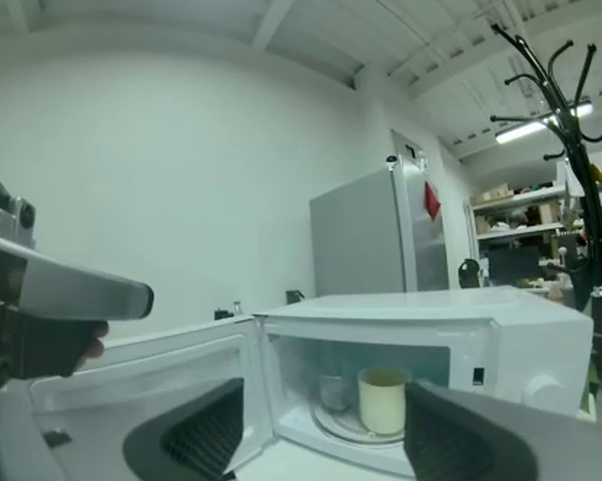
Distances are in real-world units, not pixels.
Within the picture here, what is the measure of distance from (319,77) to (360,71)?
1.581ft

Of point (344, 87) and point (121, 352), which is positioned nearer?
point (121, 352)

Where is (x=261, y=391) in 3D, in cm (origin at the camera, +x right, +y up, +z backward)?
(-7.2, -25.7, -31.9)

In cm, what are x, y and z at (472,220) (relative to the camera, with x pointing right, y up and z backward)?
(238.7, 34.8, -257.7)

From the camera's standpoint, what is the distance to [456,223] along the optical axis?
2.41 metres

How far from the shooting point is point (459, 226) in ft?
8.04

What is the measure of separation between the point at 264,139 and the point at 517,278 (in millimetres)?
2952

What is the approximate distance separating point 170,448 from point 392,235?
0.86 meters

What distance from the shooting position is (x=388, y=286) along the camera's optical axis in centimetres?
80.3

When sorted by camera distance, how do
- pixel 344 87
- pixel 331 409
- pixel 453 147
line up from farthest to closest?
pixel 453 147 → pixel 344 87 → pixel 331 409

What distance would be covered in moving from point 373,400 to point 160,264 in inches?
37.21

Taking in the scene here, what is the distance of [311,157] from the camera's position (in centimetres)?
139.1

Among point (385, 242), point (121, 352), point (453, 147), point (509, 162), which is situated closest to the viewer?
point (121, 352)

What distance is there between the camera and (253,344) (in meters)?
0.33

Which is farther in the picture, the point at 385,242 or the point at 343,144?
the point at 343,144

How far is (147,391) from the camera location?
0.20 metres

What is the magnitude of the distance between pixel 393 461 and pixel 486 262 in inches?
116.51

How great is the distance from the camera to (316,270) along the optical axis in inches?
44.89

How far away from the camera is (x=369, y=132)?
1660mm

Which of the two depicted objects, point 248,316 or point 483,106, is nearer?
point 248,316

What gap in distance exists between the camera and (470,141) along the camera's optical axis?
8.943 feet

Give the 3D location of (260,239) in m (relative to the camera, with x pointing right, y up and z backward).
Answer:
(-0.207, 0.006, -1.114)

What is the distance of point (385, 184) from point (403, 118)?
1390mm
